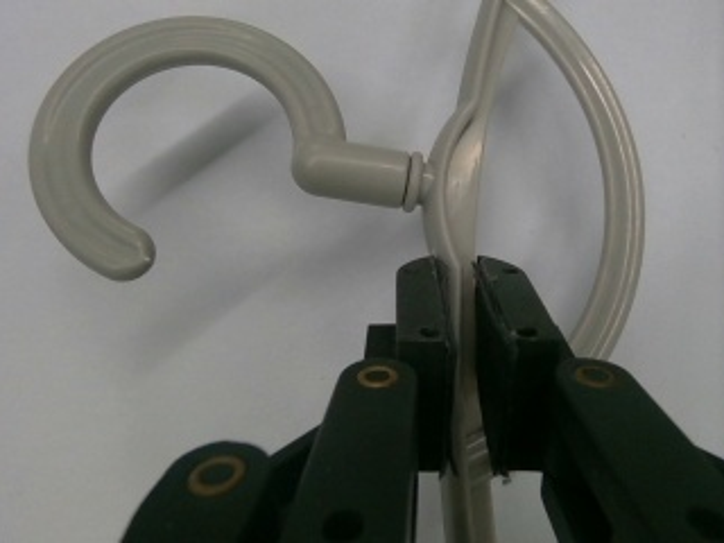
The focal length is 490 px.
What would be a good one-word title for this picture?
Hanger
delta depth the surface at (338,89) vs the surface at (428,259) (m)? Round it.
0.05 meters
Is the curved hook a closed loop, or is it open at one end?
The hook is open, with a rounded free end.
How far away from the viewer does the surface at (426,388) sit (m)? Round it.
0.08 meters
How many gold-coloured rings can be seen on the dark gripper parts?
There are three gold-coloured rings on the gripper.
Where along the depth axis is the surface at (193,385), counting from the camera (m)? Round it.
0.13 meters
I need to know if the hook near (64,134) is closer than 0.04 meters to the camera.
No
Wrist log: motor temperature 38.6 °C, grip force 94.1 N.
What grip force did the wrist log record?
94.1 N
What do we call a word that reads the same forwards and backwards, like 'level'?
A word that reads the same in both directions is called a palindrome.
